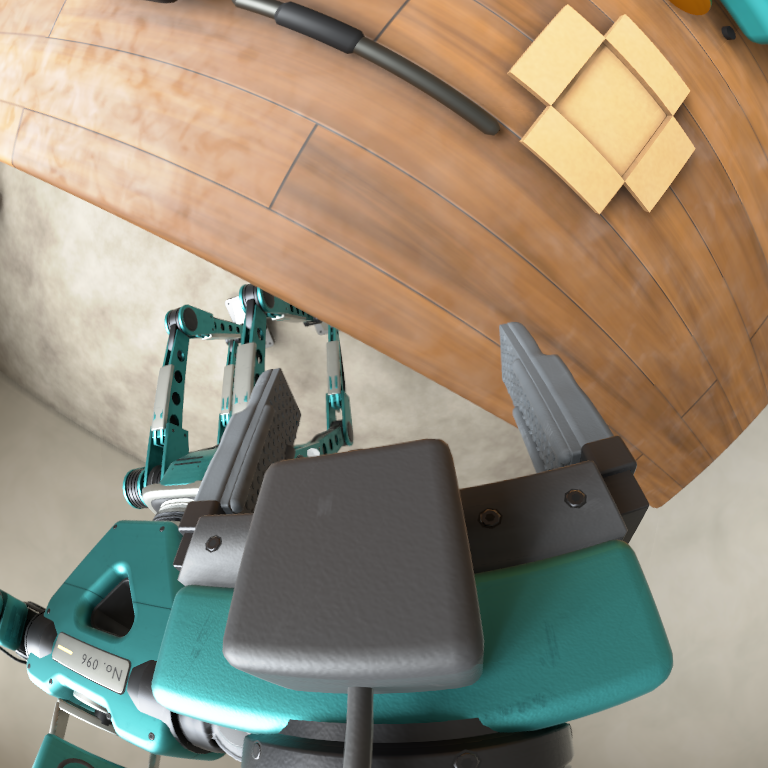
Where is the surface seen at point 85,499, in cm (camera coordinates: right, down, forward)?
(-144.2, 55.8, 128.0)

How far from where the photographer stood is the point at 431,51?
0.621 ft

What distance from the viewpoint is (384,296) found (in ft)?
1.017

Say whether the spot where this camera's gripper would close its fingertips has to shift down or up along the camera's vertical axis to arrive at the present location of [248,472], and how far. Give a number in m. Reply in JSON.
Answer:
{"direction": "down", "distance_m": 0.033}

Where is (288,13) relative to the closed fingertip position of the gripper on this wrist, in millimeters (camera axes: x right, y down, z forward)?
(-71, -253, -5)

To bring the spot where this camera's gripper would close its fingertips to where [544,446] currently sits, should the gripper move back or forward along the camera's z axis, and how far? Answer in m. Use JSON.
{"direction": "back", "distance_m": 0.051}

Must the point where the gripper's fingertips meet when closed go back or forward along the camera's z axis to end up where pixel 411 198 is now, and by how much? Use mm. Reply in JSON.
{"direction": "forward", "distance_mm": 103}

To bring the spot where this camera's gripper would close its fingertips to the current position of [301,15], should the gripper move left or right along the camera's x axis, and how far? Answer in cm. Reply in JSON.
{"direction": "left", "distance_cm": 6.1}

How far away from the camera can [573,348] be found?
1.112ft

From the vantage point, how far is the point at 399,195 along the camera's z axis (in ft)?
0.851

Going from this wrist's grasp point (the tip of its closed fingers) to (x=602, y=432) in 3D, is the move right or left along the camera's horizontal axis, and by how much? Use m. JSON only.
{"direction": "right", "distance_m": 0.054}

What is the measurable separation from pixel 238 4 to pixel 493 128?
0.716 feet

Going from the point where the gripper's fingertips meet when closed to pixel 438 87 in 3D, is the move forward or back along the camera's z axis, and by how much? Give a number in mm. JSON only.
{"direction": "forward", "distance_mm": 37}

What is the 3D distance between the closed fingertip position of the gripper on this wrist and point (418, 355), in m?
0.190

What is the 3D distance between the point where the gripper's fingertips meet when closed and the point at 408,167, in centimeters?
18.5

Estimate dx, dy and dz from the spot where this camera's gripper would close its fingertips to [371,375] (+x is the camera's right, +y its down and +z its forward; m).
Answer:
(-0.050, -0.026, 1.169)

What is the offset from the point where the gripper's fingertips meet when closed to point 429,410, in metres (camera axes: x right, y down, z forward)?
(0.175, 0.110, 1.266)

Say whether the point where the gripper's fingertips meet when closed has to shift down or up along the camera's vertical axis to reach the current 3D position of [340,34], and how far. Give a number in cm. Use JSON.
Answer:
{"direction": "up", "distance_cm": 23.5}
